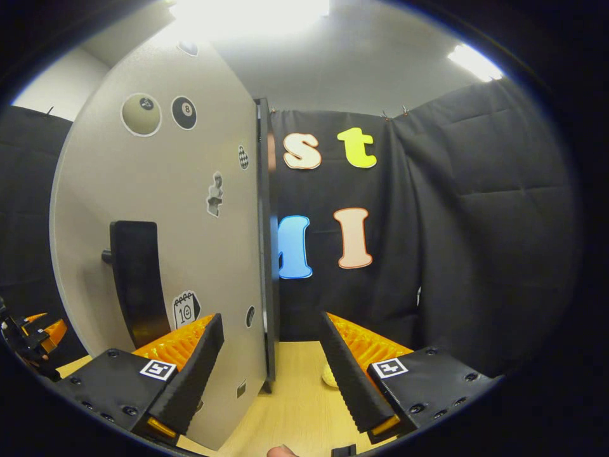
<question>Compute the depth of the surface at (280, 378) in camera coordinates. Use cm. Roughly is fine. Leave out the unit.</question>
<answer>50</answer>
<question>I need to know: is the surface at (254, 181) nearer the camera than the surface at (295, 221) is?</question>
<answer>Yes</answer>
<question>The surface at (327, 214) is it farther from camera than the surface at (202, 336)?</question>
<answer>Yes</answer>
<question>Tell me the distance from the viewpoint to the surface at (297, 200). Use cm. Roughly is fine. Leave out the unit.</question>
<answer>84</answer>
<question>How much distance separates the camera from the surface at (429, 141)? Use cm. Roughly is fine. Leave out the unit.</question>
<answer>76</answer>
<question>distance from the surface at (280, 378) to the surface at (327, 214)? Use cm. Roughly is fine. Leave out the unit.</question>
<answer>74</answer>
